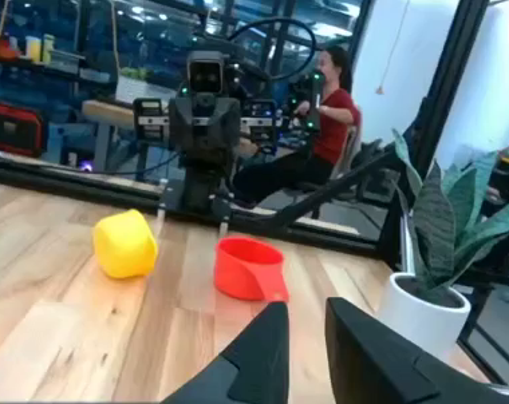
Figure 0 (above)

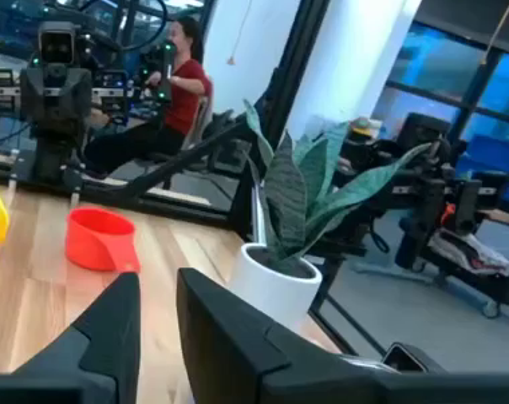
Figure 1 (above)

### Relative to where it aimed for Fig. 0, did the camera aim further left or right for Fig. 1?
Right

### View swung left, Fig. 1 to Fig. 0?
Yes

